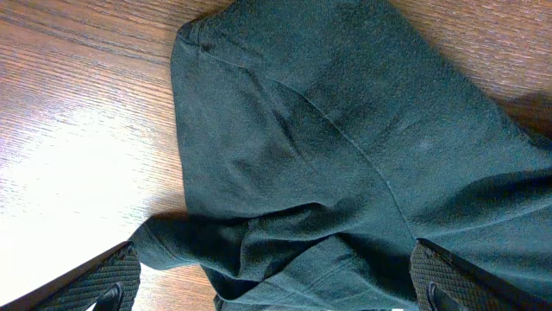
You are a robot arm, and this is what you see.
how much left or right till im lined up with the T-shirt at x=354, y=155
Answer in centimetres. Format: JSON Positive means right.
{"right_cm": 5}
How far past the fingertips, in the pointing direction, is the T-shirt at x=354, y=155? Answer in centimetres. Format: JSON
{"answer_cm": 9}
